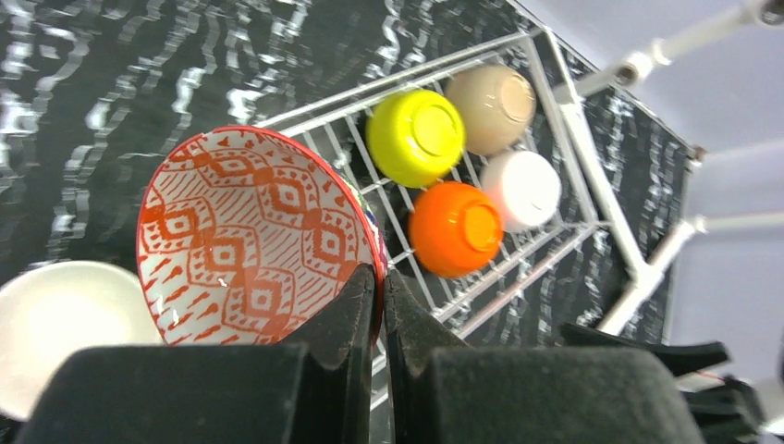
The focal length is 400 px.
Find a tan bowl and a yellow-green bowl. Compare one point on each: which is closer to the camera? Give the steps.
Tan bowl: pixel (491, 96), depth: about 45.5 cm
Yellow-green bowl: pixel (415, 124), depth: about 41.0 cm
Compare the depths: 41.0 < 45.5
Closer: yellow-green bowl
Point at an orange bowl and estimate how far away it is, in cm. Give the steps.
Position in the image: (456, 226)
Edges: (436, 185), (471, 271)
Size in pixels = sqrt((471 - 436)^2 + (271 - 185)^2) = 93 px
Actual size: about 10.3 cm
Distance from the camera = focal length * actual size / size in pixels = 400 * 10.3 / 93 = 44.3 cm
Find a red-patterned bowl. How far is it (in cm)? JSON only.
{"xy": [257, 231], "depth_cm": 19.6}
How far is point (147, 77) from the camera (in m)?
0.384
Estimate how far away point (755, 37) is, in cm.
59.6
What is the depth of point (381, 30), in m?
0.510
